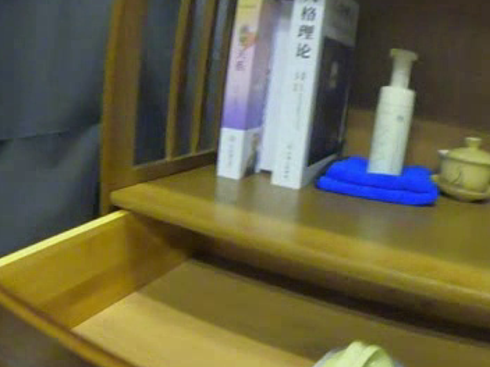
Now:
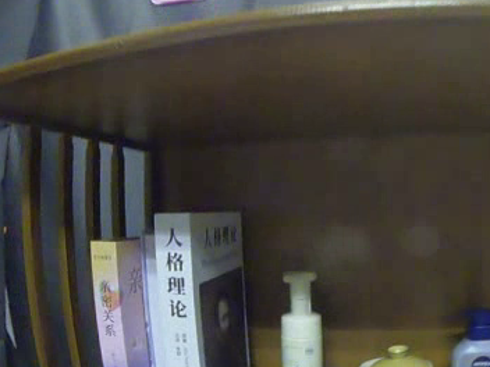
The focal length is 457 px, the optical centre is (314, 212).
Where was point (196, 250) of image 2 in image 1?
[327, 9]
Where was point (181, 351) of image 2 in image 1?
[297, 87]
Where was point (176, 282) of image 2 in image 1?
[306, 29]
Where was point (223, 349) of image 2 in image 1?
[327, 107]
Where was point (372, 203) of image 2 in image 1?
[473, 23]
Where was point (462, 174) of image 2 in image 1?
out of view
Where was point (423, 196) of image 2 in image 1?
out of view
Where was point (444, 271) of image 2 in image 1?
out of view
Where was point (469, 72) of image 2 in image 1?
out of view
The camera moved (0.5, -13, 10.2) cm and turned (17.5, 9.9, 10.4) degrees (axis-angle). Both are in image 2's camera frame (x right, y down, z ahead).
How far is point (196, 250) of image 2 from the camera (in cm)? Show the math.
Same point in image 1: (327, 9)
Lens distortion: too large to triangulate
Depth: about 39.7 cm
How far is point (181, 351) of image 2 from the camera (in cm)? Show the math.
Same point in image 1: (297, 87)
Lens distortion: too large to triangulate
Depth: about 37.7 cm
